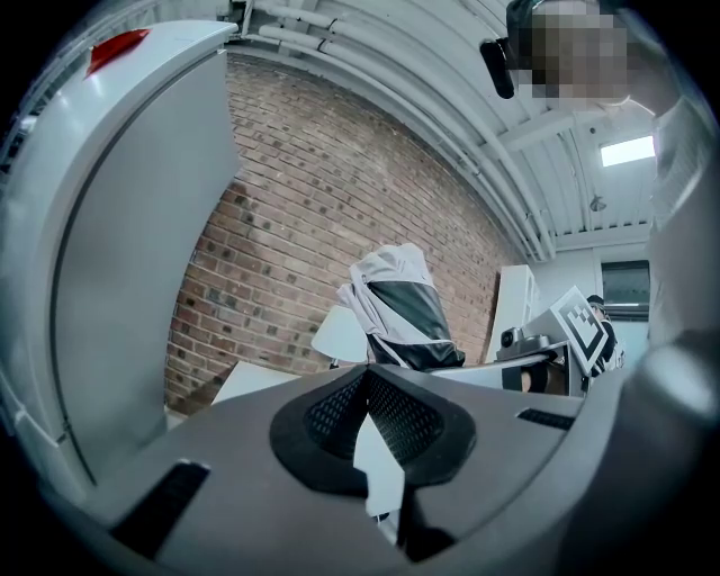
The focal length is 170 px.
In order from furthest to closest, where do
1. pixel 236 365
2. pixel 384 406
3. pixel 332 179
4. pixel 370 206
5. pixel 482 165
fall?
pixel 482 165 → pixel 370 206 → pixel 332 179 → pixel 236 365 → pixel 384 406

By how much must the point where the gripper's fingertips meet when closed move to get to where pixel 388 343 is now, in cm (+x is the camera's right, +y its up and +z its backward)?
(1.5, 0.4, -2.4)

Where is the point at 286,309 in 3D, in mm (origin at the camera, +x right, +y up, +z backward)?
(-307, -109, -674)

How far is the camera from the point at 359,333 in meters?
0.57

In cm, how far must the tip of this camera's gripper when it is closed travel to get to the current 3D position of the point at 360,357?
49.0

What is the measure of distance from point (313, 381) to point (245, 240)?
72.6 centimetres

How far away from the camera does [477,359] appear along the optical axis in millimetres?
1277

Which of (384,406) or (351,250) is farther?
(351,250)

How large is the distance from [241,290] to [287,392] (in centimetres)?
68.9

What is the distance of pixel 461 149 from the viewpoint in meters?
1.00

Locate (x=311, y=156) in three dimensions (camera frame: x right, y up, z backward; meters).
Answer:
(-0.244, 0.635, -0.719)

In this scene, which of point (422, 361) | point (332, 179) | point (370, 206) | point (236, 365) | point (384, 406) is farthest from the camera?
point (370, 206)

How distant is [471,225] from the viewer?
4.118ft

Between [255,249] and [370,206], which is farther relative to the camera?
[370,206]

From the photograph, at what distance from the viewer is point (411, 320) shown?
13.6cm

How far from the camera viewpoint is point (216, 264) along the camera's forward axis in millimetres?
559

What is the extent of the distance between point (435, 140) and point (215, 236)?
5.432 ft

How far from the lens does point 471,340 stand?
4.015 ft

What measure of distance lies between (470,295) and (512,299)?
0.46 m

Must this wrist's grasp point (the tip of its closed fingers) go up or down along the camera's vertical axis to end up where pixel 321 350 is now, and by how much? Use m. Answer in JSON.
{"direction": "down", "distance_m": 0.166}

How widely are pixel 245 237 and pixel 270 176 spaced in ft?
1.01

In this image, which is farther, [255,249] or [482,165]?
[482,165]

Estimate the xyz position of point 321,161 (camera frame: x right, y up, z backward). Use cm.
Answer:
(-19.5, 61.8, -74.1)

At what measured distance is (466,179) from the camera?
1.28m

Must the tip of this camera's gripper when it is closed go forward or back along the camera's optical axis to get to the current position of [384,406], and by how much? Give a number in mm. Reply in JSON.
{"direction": "back", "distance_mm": 25}

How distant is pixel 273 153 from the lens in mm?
643

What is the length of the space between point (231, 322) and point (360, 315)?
2.247 ft
